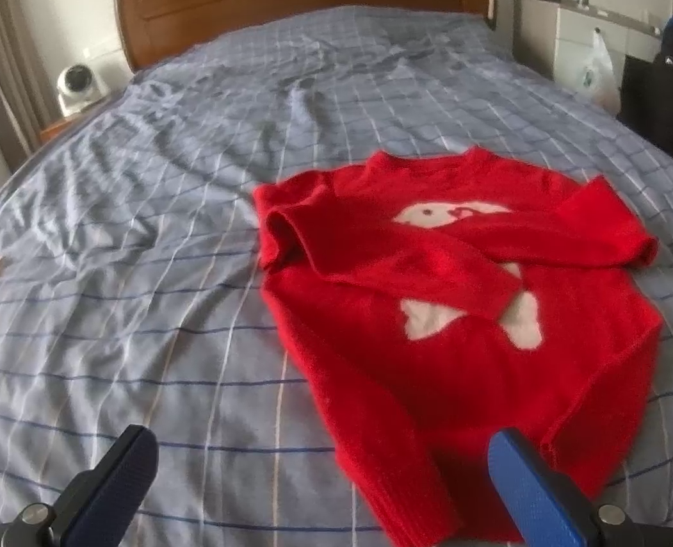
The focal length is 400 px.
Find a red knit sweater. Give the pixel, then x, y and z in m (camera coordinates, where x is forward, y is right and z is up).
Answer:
[451,309], at (0.290, 0.087, -0.026)

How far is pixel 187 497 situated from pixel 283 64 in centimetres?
121.0

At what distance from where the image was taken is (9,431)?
0.23m

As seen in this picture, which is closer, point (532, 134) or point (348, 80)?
point (532, 134)

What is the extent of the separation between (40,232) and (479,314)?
60.4cm

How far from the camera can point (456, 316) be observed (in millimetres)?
284

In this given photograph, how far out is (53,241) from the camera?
45.0 cm

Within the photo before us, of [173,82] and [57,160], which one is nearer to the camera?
[57,160]

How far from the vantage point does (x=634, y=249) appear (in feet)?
1.00

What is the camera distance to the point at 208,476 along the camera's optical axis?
0.709 ft

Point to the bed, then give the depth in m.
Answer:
(132, 289), 0.354 m

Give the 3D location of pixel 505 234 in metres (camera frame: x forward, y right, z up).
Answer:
(0.347, 0.158, 0.039)

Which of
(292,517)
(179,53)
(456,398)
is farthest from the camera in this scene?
(179,53)

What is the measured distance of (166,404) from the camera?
25.2 cm

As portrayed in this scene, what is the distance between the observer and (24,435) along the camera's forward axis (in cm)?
22.8

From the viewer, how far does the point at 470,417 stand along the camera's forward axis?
0.735 feet

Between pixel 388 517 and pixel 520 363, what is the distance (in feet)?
0.46

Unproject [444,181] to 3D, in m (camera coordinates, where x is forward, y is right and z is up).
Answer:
(0.448, 0.127, 0.110)

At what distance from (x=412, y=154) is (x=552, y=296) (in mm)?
298
